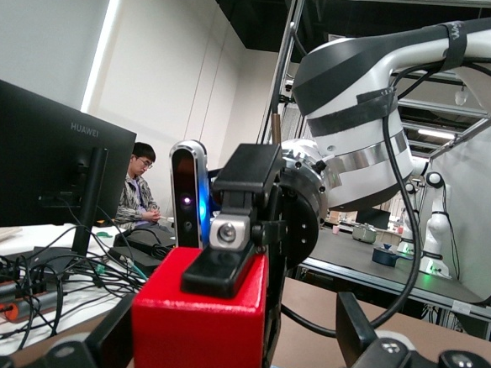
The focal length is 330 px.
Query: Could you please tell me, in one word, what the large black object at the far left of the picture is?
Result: Monitor
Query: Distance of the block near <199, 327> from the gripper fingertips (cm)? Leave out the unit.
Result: 5.0
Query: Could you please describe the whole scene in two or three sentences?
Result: This is an indoor robotics workspace with a large white and dark grey robot arm at the upper right and a bright red block in the foreground near the gripper. On the left, there is a desk with tangled cables and a black screen, with someone in glasses seated behind it. In the background on the right, another white robot arm stands by a table with a few pots on it.
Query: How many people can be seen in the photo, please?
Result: There is one person visible in the photo.
